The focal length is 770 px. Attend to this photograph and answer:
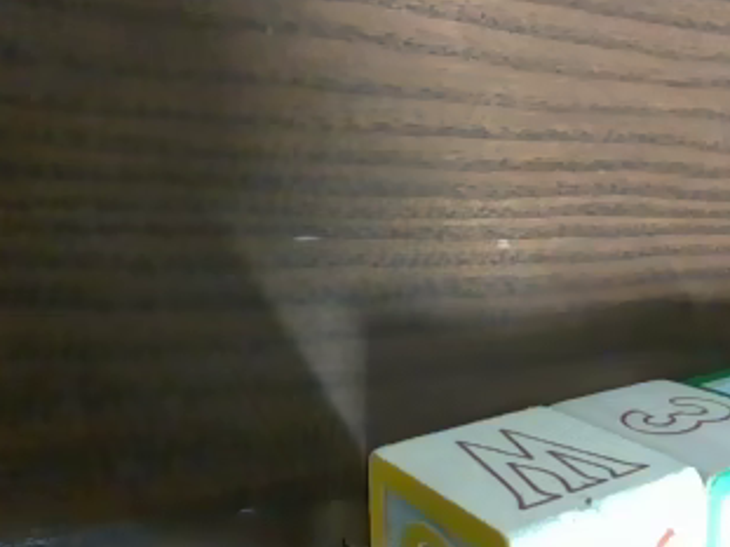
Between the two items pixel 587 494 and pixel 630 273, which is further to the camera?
pixel 630 273

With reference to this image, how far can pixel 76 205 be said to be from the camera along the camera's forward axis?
0.262 feet

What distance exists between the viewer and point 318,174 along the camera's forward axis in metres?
0.094

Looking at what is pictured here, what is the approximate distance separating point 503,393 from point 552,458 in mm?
21

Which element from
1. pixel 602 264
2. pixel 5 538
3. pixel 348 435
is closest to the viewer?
pixel 5 538

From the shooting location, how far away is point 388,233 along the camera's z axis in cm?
10.0

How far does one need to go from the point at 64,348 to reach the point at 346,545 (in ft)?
0.153

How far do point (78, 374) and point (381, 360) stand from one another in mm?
39

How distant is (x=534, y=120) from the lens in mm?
110

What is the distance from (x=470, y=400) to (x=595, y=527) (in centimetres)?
3.2

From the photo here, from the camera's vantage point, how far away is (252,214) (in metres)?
0.090

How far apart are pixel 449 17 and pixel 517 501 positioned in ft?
0.200

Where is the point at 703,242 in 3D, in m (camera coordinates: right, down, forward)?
(0.059, -0.005, 0.133)

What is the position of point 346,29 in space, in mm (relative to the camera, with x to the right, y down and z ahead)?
(-2, -29, 93)

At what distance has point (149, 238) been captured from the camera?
8.4 cm

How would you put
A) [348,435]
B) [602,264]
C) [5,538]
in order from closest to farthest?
[5,538] → [348,435] → [602,264]

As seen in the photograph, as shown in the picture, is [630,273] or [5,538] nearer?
[5,538]

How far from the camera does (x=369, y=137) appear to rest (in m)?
0.097

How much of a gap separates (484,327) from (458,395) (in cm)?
1.1

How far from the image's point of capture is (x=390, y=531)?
9.6cm

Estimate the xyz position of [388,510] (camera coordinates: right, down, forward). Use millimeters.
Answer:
(3, 30, 96)

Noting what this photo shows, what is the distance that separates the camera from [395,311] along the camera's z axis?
0.334ft
